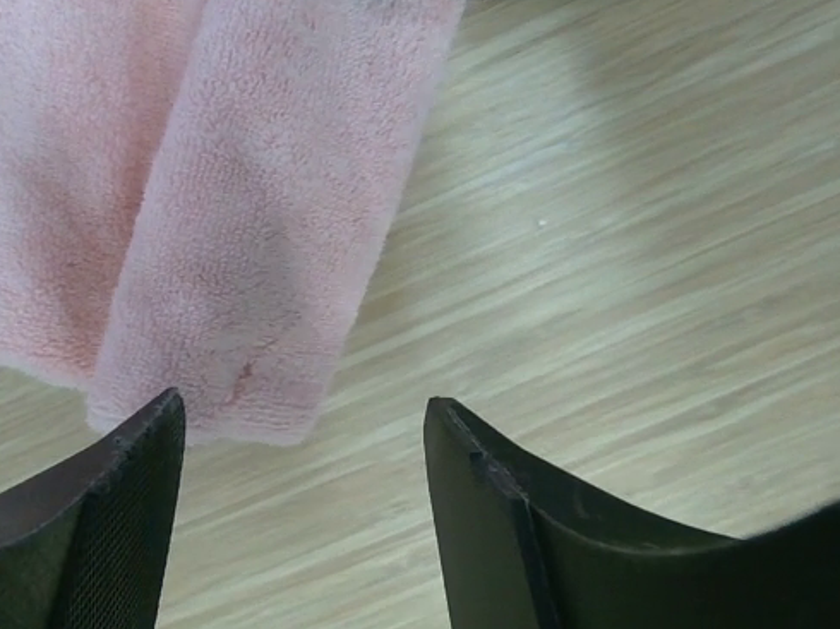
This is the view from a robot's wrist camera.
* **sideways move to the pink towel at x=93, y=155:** Left 5.6 centimeters
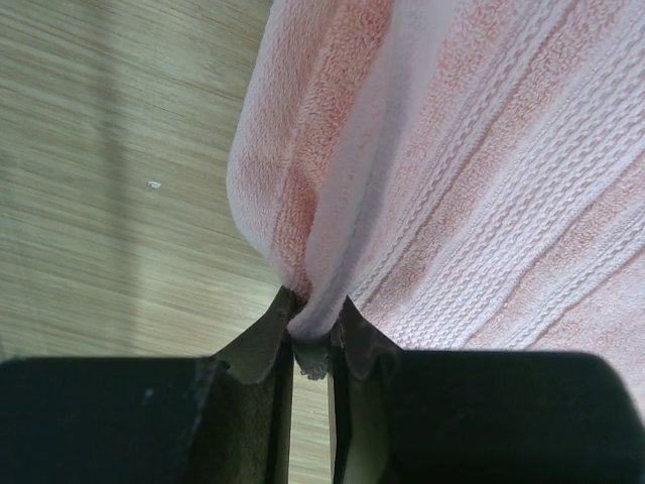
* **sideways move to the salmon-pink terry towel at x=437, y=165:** Right 3.8 centimeters
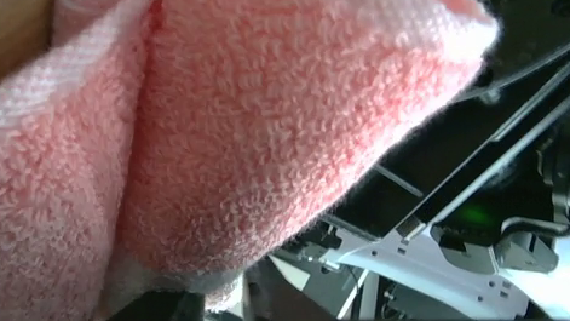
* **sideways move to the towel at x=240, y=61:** Right 0.4 centimeters
